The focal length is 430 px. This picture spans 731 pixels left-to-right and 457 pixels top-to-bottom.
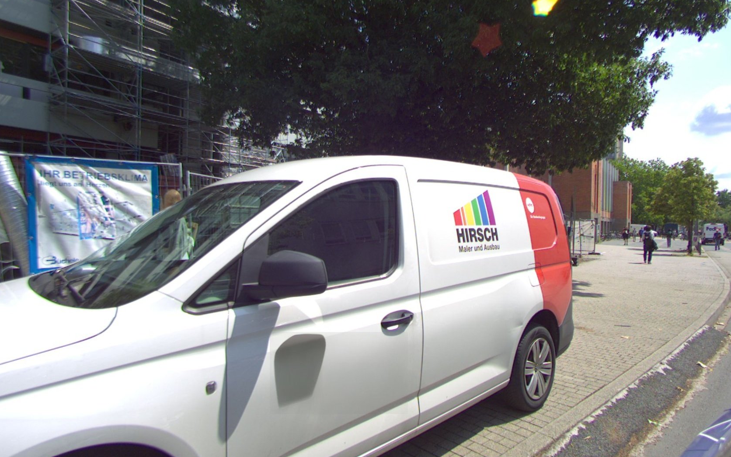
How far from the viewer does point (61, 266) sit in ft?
8.32

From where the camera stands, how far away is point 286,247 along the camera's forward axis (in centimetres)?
344

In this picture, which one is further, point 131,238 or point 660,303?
point 660,303

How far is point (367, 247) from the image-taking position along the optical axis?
2660mm

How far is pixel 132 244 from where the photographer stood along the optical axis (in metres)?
2.84

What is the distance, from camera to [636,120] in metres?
17.1

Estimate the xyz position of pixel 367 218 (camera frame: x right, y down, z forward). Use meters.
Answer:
(0.01, -0.06, 2.60)

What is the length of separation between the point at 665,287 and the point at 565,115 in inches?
318

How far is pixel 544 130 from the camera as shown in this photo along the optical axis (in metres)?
16.1

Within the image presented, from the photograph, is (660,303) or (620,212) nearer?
(660,303)

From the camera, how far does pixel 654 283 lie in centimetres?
1084

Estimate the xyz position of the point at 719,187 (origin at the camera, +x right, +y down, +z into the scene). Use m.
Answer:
(26.94, -3.03, 33.07)

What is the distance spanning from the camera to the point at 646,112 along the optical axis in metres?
16.7

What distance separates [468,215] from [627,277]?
1126 cm

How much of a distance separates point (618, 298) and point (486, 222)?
6842 millimetres

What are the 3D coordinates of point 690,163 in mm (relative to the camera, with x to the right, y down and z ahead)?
(21235, -4073, 28291)

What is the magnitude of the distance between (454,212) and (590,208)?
46642 mm

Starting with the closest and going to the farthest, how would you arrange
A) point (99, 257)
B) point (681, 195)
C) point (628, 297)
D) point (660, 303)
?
1. point (99, 257)
2. point (660, 303)
3. point (628, 297)
4. point (681, 195)

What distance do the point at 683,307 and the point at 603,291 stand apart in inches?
68.1

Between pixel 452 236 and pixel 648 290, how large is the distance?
350 inches

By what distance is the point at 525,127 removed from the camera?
48.4ft

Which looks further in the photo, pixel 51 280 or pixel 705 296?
pixel 705 296

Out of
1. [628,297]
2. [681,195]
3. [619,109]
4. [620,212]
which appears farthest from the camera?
[620,212]
